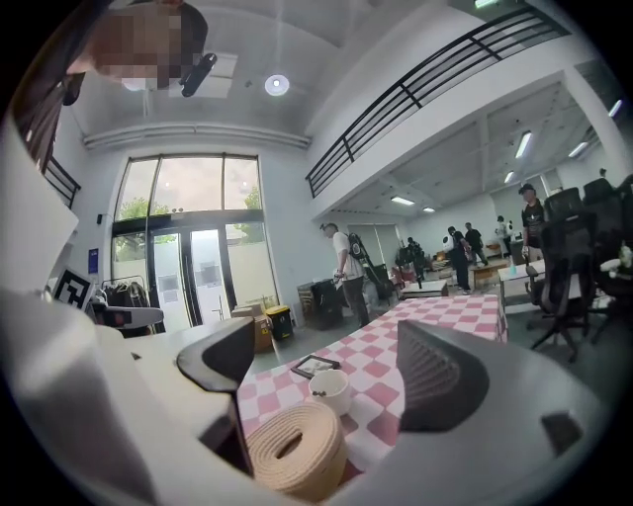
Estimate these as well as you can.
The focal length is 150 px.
From where this photo was taken, how far away is the point at column 232, row 295? (in m)
Answer: 2.73 m
Is the point at column 367, row 171 further away from the camera than the point at column 232, row 193?
Answer: no
Can you tell if the point at column 214, row 247 is closer to the camera than the point at column 441, row 277?
Answer: yes
Order the point at column 434, row 181 and the point at column 410, row 307 by distance to the camera: which is closest?
Answer: the point at column 410, row 307
Let me check the distance from the point at column 367, row 171 to the point at column 214, row 247. (in m)
Answer: 3.32 m
